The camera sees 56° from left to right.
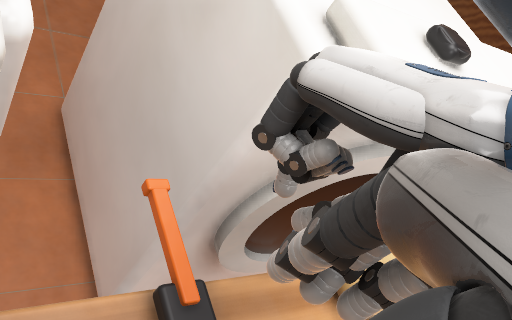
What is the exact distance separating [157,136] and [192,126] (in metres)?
0.13

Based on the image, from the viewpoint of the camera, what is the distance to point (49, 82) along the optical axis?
4.818 ft

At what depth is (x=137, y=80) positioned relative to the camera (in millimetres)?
999

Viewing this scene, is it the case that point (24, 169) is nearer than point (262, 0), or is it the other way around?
point (262, 0)

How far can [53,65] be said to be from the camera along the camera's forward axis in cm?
151.9

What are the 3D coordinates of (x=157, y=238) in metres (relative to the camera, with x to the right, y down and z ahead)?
(-0.186, 0.148, 0.908)

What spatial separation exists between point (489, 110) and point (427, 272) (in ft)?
0.46

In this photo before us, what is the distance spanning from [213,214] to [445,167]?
0.74m

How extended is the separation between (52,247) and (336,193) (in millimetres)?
698

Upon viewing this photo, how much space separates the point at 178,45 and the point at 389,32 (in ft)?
1.31

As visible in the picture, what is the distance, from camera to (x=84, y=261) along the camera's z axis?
1.18 metres

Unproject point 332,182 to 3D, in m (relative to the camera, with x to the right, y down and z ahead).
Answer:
(0.136, 0.040, 0.854)

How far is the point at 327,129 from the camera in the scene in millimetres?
393

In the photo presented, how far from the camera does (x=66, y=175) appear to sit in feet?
4.28

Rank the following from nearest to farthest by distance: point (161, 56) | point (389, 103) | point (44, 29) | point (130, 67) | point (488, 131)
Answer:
1. point (488, 131)
2. point (389, 103)
3. point (161, 56)
4. point (130, 67)
5. point (44, 29)

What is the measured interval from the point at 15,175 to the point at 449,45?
106.2 centimetres

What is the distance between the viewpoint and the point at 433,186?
13.4 centimetres

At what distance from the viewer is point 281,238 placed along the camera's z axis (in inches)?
41.64

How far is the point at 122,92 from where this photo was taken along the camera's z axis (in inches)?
41.62

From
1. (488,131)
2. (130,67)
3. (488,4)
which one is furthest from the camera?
(130,67)

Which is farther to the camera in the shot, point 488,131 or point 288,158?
point 288,158

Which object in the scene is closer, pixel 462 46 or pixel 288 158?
pixel 288 158

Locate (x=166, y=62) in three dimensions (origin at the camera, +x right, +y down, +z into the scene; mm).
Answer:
(-168, -183, 902)
